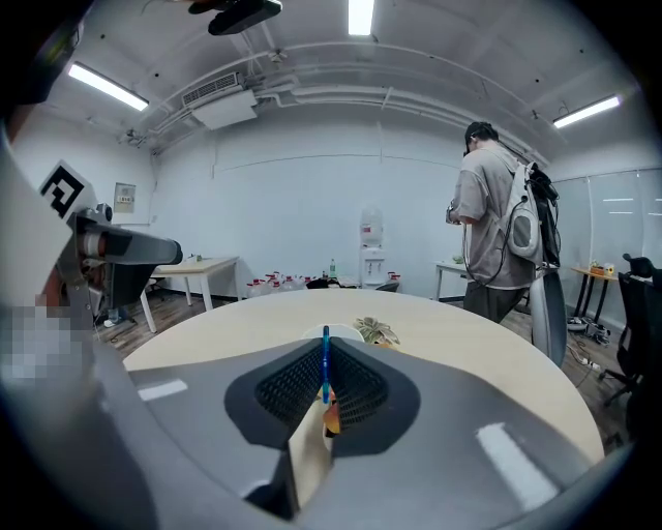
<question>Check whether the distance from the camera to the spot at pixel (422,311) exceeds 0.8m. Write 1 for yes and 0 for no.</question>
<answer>0</answer>
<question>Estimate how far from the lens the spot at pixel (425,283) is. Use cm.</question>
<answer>211.6cm.</answer>
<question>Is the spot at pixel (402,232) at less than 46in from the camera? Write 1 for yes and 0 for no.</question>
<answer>0</answer>
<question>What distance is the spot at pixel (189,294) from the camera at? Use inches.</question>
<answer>77.1in.</answer>
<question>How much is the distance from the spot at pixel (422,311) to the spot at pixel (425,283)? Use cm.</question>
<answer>196.9cm.</answer>
